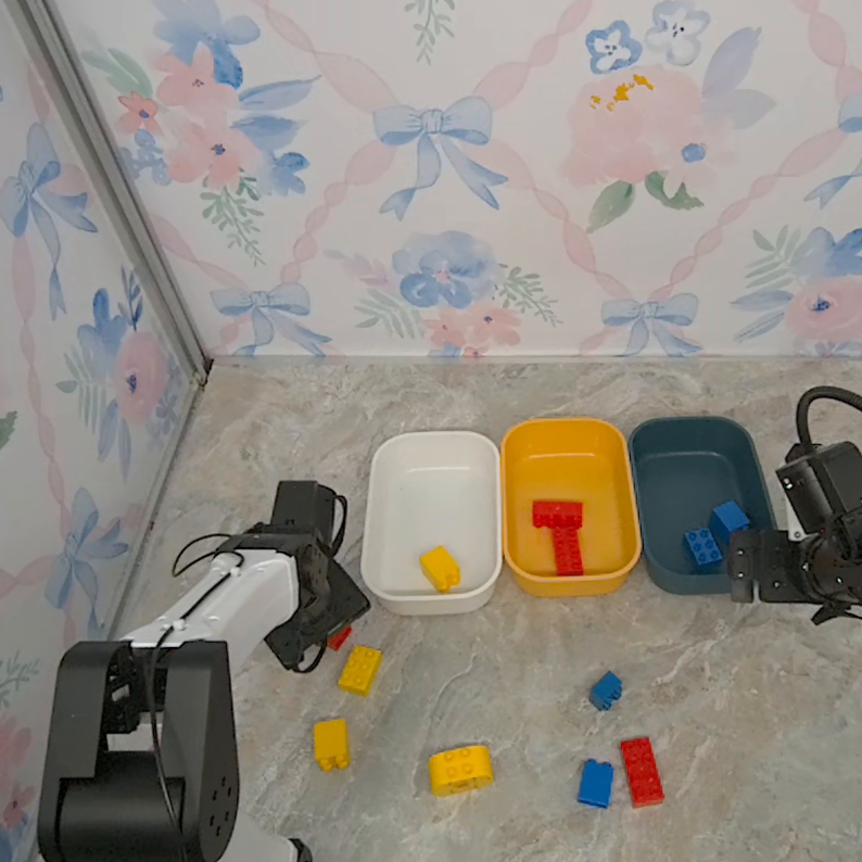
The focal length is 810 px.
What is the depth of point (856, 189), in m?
1.050
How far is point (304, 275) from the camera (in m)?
1.148
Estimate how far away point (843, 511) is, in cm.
62.2
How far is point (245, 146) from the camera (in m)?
0.997
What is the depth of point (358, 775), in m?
0.851
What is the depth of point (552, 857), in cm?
80.2
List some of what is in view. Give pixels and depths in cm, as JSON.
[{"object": "yellow lego brick", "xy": [330, 739], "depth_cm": 85.7}, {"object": "red lego brick", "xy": [546, 514], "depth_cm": 103.3}, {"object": "large yellow lego brick", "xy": [460, 770], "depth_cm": 82.0}, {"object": "blue lego brick", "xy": [595, 789], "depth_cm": 83.6}, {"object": "small blue lego brick", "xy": [609, 687], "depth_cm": 89.3}]
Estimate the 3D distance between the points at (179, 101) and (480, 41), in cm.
35.9
